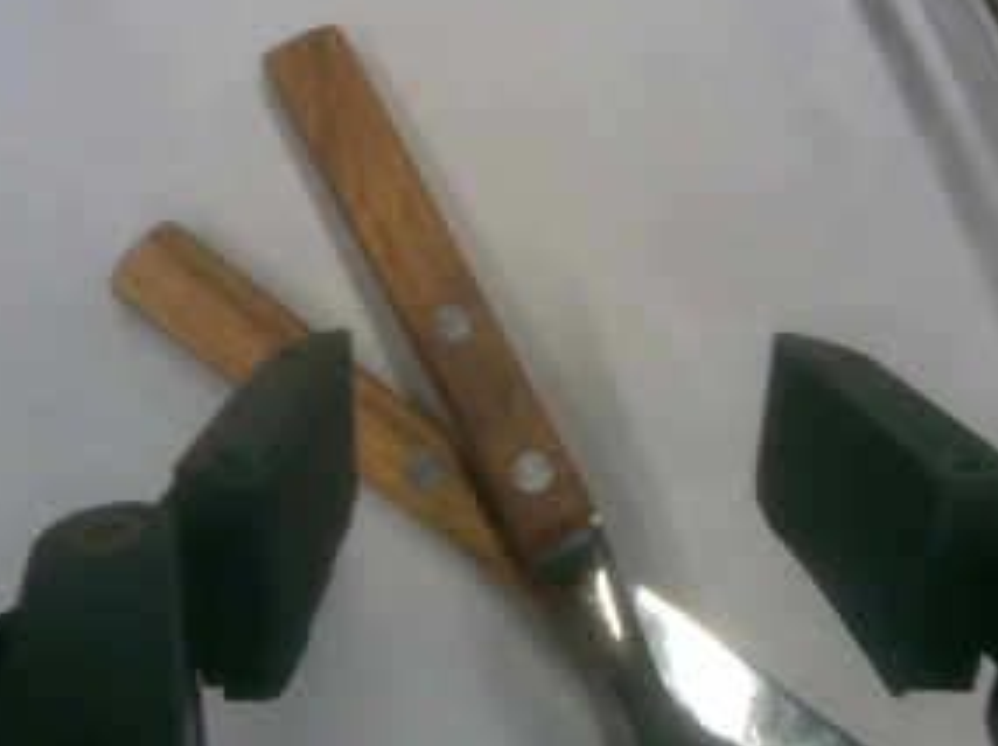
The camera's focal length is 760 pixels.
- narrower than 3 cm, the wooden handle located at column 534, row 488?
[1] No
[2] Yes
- [2] Yes
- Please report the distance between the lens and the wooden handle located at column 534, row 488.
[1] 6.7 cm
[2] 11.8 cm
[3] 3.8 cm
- [2] 11.8 cm
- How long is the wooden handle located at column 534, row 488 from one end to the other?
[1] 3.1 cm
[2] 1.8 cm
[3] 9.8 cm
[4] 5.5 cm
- [3] 9.8 cm
